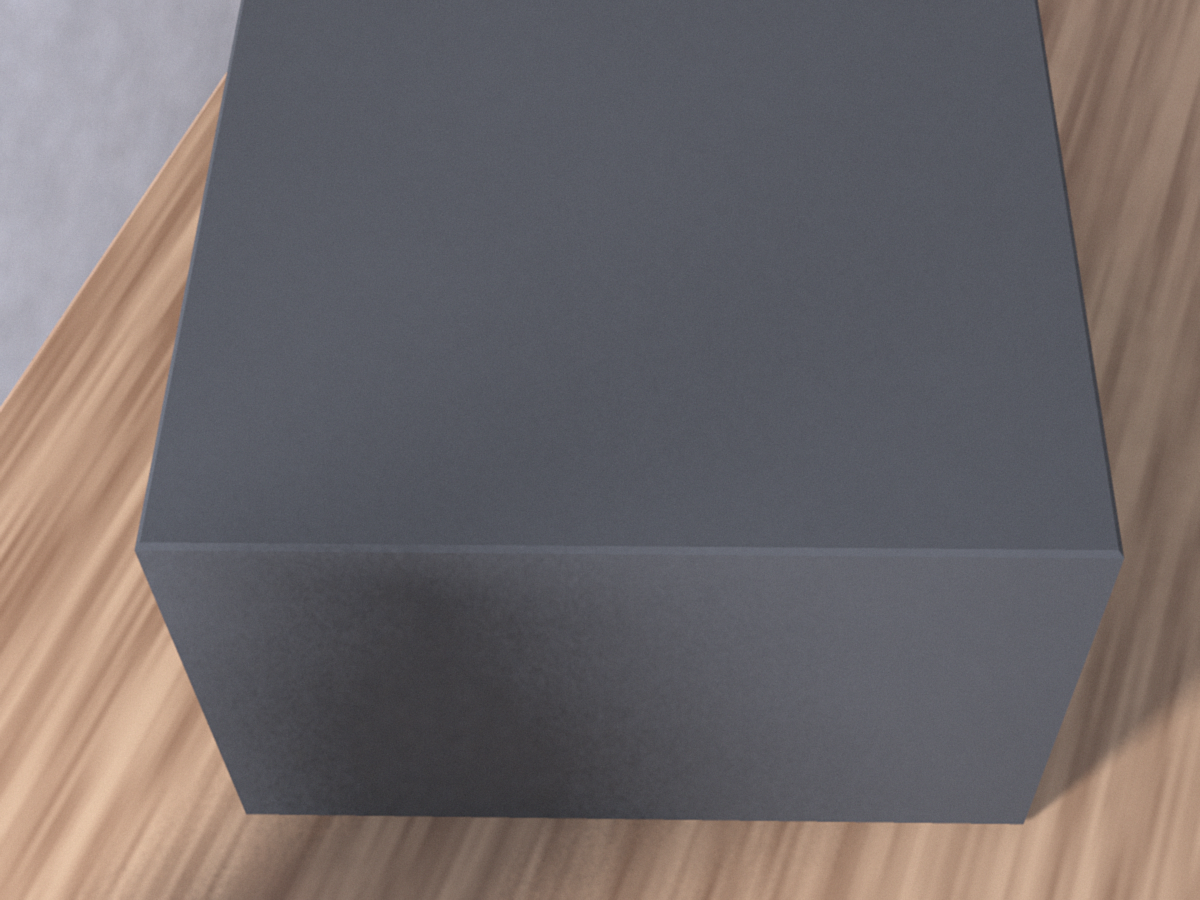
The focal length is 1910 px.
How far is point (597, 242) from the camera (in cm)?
29.1
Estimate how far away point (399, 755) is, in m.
0.312
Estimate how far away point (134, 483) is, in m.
0.375
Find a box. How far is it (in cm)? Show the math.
Position in the image: (634, 413)
Edge pixels: (161, 412), (1101, 412)
Size in the image = 1101 − 161 = 940 px
True size ≈ 13.4 cm
Depth = focal length × true size ÷ size in the image = 1910 × 13.4 ÷ 940 = 27.2 cm
